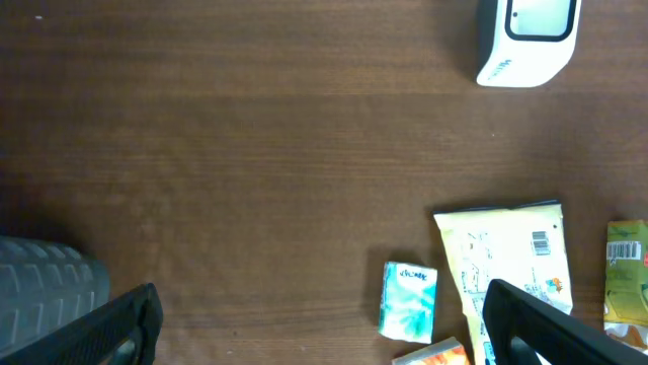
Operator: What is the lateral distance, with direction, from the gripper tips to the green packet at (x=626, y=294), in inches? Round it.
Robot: 12 in to the right
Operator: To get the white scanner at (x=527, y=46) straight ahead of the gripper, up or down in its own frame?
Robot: up
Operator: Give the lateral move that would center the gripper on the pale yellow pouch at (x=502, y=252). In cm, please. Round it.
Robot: 19 cm to the right
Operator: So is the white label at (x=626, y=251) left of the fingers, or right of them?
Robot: right
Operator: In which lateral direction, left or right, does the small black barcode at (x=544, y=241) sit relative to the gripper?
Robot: right
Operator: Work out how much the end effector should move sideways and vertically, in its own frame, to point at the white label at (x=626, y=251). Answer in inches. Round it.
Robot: 13 in to the right; 6 in down
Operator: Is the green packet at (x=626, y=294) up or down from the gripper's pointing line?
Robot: down
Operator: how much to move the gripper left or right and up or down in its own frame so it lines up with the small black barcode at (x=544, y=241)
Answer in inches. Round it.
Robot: 9 in to the right; 5 in down
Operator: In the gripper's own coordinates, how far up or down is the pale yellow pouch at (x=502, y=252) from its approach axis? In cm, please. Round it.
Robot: 15 cm down
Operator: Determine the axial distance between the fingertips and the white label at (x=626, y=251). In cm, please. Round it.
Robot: 21 cm
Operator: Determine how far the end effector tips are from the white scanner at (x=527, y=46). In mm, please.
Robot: 385 mm
